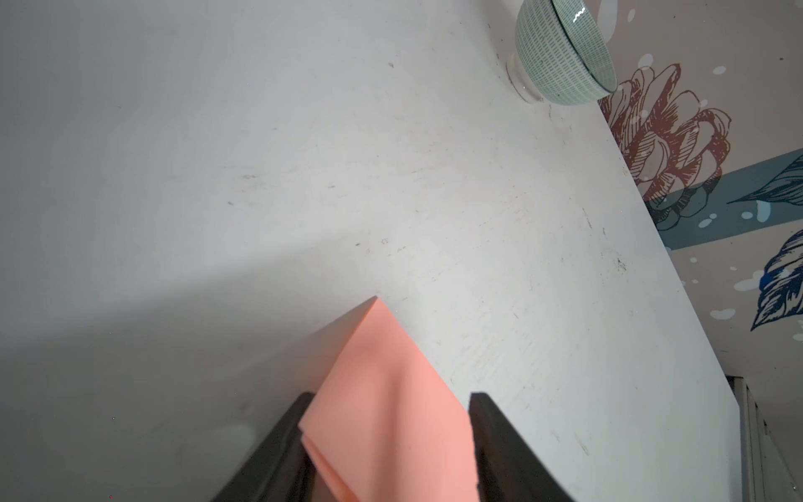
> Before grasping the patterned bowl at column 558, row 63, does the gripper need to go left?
No
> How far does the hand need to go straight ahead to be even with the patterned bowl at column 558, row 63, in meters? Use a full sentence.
To be level with the patterned bowl at column 558, row 63, the gripper must still advance 0.20 meters.
